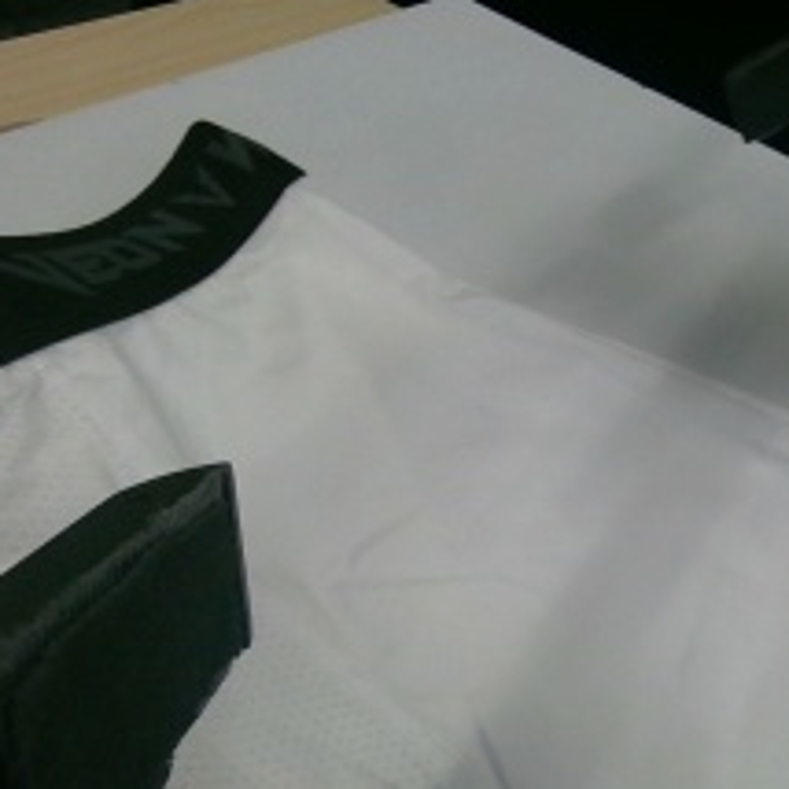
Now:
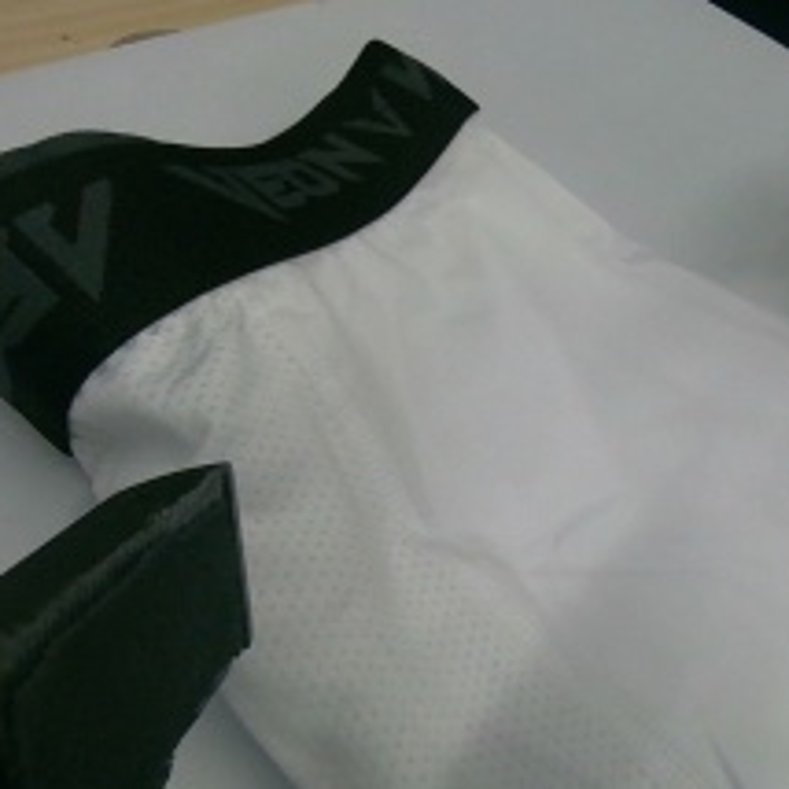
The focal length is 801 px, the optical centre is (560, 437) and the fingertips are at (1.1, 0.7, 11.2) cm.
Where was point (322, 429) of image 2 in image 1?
[113, 477]
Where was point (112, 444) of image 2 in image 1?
out of view
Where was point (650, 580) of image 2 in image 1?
[441, 586]
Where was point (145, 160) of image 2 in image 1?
out of view
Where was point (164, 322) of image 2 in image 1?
out of view
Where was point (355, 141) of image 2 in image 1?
[181, 215]
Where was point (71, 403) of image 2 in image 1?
out of view
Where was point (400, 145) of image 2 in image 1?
[223, 215]
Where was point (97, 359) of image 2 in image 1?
out of view
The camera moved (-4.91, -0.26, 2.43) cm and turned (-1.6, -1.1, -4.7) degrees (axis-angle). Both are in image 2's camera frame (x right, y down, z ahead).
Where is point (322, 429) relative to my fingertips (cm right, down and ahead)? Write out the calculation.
In image 1: (113, 477)
Lens distortion: small
Without the rotation = (113, 477) rotated by (1.6, 1.1, 4.7) degrees = (132, 419)
Parallax in x = 132 - 322 = -190 px
Pixels from centre = 132 - 560 = -428 px
Depth = (focal length × move right - pixels from centre × move ahead) / parallax = (801 × (-4.91) - (-428) × 2.43) / (-190) = (-3932.91 - (-1040.04)) / (-190) = -2892.87 / (-190) = 15.2 cm
Right of the camera = (x - centre x) × depth / focal length = (322 - 560) × 15.2 / 801 = -4.5 cm
Down from the camera = (y - centre y) × depth / focal length = (429 - 437) × 15.2 / 801 = -0.2 cm
Offset = (right, down, depth) - fingertips = (-4.5, -0.2, 15.2) - (1.1, 0.7, 11.2) = (-5.6, -0.9, 4.0) cm
Between the fingers? no
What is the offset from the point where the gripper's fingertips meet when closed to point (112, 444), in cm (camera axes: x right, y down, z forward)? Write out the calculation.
In image 1: out of view, so can't triangulate
Depth ≈ 13.7 cm
Right of the camera = (x - centre x) × depth / focal length = (112 - 560) × 13.7 / 801 = -7.7 cm
Down from the camera = (y - centre y) × depth / focal length = (444 - 437) × 13.7 / 801 = 0.1 cm
Offset = (right, down, depth) - fingertips = (-7.7, 0.1, 13.7) - (1.1, 0.7, 11.2) = (-8.8, -0.6, 2.5) cm
Between the fingers? no
